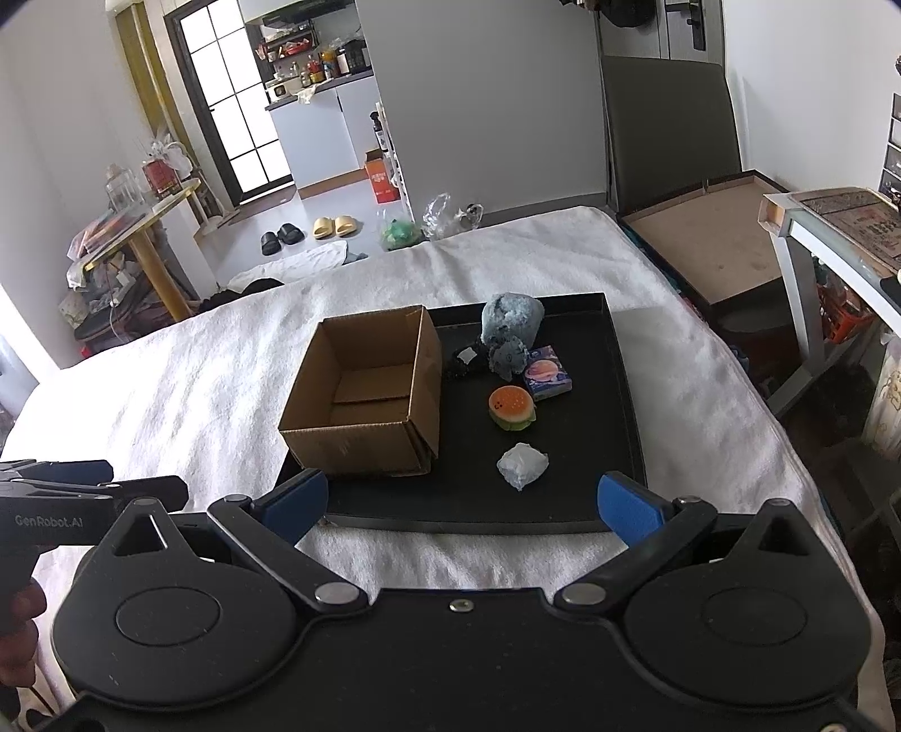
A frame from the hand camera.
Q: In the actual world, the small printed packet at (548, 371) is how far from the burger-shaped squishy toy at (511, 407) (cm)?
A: 7.5
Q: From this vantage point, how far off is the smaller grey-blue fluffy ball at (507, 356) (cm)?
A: 52.0
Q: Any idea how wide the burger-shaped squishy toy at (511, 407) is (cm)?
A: 5.3
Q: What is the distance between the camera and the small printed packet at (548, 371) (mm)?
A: 503
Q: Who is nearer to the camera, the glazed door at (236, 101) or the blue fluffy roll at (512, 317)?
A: blue fluffy roll
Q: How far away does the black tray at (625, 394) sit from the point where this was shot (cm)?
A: 45.6
